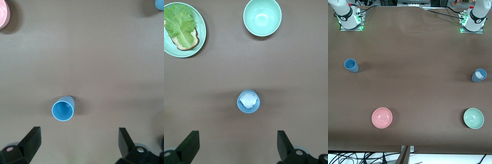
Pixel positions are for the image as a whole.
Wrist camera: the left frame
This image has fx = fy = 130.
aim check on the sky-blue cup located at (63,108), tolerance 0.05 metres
no
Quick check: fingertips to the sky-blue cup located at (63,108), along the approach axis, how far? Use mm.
Something like 373 millimetres.
